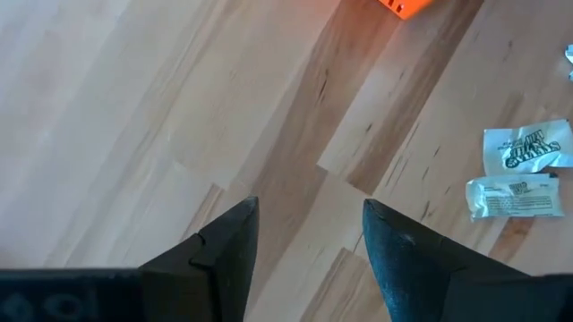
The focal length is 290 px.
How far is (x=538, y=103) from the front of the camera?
199mm

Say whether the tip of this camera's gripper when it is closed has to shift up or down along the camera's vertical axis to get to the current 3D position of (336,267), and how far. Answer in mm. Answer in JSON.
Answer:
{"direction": "down", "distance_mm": 53}

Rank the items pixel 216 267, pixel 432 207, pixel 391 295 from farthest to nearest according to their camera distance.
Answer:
pixel 432 207, pixel 391 295, pixel 216 267

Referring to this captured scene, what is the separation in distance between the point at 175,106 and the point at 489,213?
229 mm

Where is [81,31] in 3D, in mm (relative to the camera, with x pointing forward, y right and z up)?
(214, -154, 98)

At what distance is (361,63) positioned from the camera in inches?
8.06

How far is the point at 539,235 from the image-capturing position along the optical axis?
7.69 inches

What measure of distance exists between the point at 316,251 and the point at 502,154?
0.472 feet

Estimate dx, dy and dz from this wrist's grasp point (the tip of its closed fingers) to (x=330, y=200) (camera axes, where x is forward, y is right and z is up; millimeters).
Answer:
(93, 19, -7)

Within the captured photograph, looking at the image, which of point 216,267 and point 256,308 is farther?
point 256,308

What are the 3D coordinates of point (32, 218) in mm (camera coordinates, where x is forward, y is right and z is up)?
(210, -187, -41)

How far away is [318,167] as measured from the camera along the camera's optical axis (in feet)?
0.668

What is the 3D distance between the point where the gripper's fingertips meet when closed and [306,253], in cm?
10.2

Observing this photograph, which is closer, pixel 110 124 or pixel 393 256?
pixel 393 256

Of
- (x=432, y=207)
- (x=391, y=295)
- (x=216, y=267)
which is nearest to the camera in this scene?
(x=216, y=267)

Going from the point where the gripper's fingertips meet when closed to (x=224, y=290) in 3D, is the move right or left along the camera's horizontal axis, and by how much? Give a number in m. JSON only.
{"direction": "left", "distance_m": 0.026}

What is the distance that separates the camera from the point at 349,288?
0.200 meters

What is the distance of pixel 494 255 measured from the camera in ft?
0.644

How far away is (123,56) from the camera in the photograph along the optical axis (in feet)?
0.695

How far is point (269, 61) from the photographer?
0.207 meters

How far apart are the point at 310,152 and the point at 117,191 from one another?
142 mm

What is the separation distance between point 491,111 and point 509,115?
13mm

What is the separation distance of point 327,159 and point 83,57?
7.67 inches

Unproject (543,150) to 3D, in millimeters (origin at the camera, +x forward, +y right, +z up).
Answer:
(192, 171, 8)

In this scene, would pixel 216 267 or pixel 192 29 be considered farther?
pixel 192 29

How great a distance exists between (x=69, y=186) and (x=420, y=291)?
23.8cm

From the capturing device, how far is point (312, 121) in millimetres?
205
